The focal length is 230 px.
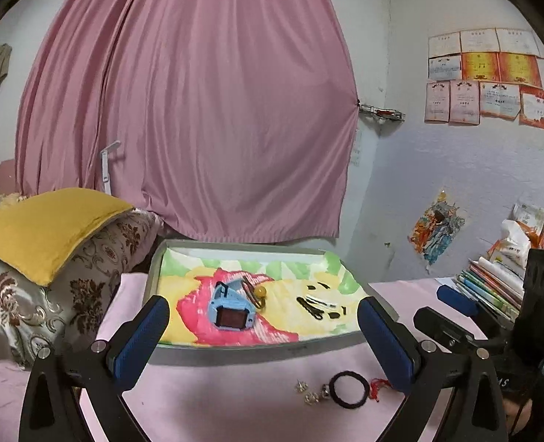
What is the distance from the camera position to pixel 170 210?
4.286 feet

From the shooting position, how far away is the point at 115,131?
106.2 centimetres

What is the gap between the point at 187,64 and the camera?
1.024 m

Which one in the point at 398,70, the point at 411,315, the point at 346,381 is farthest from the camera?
the point at 398,70

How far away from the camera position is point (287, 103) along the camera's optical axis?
3.983 ft

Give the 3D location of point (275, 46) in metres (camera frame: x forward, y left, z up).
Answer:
(1.069, -0.030, 1.053)

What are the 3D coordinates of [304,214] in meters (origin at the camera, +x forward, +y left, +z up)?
(1.486, -0.217, 0.042)

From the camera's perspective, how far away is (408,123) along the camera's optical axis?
1.189 m

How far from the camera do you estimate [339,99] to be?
1.275 metres

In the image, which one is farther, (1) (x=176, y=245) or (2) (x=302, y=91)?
(2) (x=302, y=91)

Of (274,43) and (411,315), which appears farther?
(274,43)

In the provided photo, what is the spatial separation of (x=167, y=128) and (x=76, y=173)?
69.7 cm

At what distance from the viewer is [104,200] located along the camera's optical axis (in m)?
0.640

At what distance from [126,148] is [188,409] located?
55.50 inches

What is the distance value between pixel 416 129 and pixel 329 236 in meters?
0.973

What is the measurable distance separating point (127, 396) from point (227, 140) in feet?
4.204

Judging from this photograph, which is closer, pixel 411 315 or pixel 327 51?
pixel 411 315

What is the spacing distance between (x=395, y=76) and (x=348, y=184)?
949 millimetres

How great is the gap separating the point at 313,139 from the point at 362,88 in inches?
23.01

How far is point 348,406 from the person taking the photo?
0.168m

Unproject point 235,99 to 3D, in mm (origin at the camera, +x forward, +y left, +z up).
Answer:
(1155, 205, 700)

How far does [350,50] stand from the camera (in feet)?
3.908

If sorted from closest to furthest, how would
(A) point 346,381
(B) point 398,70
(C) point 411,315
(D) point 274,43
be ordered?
(A) point 346,381 < (C) point 411,315 < (D) point 274,43 < (B) point 398,70
